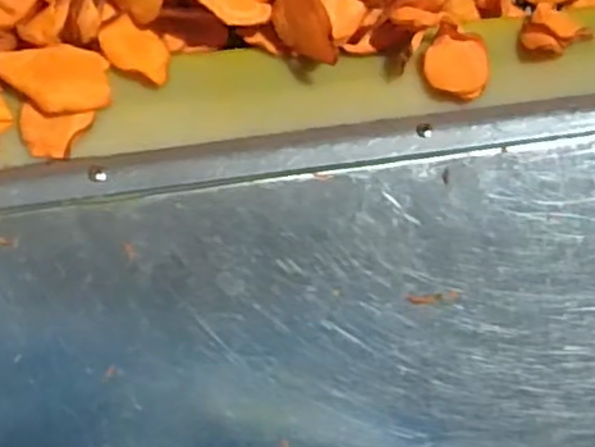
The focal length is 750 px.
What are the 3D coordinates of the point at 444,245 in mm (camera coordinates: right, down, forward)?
(73, 11, 375)

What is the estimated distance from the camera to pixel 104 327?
366 millimetres

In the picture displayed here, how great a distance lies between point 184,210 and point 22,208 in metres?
0.077

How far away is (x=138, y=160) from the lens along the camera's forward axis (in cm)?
36.9

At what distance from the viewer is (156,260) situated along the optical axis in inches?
14.43

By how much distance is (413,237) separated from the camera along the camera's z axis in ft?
1.225

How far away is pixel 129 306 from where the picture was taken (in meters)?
0.367

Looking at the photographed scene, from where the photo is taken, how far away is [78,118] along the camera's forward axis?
0.374 m

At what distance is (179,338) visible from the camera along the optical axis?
0.369 meters

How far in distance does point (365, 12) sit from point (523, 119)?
97mm

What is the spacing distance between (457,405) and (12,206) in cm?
23.9

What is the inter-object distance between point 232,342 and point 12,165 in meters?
0.138

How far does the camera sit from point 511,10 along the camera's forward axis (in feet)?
1.372

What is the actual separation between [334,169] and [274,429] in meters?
0.132

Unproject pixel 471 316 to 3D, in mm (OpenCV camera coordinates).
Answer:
(87, 47, 377)

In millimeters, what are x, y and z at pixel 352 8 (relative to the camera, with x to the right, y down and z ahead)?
(28, -108, 377)

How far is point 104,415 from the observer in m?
0.366

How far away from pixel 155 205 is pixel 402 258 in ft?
0.406
